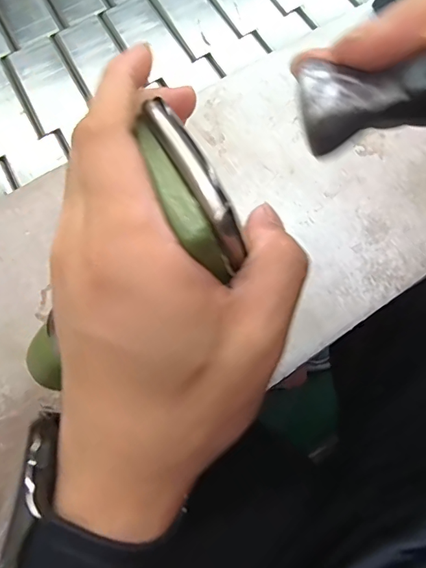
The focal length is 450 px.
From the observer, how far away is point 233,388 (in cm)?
15.6

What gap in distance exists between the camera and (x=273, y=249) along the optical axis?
0.163 metres

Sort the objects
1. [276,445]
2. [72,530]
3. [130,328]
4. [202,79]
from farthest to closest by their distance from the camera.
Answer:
[276,445]
[202,79]
[72,530]
[130,328]

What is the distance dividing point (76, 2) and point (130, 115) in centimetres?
47.8

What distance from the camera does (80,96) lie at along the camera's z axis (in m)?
0.473

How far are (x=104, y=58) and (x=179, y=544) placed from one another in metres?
0.506

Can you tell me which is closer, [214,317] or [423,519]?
[214,317]

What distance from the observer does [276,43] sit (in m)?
0.484

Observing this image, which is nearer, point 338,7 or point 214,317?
point 214,317

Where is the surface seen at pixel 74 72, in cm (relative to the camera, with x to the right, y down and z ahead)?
(-16.0, -24.5, 47.9)

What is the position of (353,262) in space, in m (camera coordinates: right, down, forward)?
(0.115, -0.021, 0.377)

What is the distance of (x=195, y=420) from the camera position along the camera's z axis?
15.7 cm

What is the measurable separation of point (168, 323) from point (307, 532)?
0.435 meters

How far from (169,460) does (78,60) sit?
1.550 ft

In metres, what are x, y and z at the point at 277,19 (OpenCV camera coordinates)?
(0.079, -0.319, 0.489)

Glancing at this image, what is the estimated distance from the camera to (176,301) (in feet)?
0.469

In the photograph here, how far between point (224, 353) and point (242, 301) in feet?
0.058

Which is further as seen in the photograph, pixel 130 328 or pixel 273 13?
pixel 273 13

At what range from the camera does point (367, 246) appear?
379mm

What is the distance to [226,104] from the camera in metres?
0.405

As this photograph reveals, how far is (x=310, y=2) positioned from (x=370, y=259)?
0.337m

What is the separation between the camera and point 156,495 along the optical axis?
6.48 inches

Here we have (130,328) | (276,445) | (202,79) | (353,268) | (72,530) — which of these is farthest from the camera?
(276,445)
